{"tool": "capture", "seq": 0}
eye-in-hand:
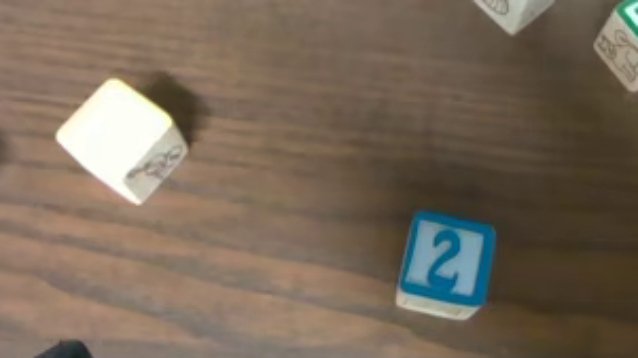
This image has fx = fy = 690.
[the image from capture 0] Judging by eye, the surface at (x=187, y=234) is 28 centimetres from the camera.
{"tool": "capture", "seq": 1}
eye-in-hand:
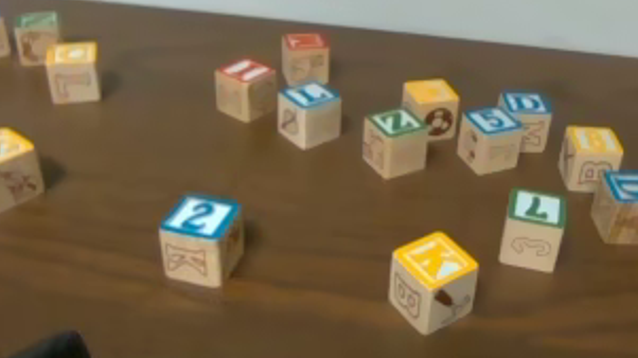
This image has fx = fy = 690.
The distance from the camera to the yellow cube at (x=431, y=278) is 31 centimetres.
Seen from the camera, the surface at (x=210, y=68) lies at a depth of 54 centimetres.
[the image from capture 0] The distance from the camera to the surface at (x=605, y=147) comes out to 28 centimetres.
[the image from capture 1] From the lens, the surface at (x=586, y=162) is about 40 centimetres away.
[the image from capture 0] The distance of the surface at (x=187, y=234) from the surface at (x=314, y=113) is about 7 centimetres.
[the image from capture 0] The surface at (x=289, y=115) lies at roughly 29 centimetres from the camera.
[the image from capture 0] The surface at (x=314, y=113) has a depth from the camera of 29 centimetres.
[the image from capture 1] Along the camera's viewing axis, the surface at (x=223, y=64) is 55 centimetres out.
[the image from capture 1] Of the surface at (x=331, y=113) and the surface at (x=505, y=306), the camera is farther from the surface at (x=331, y=113).
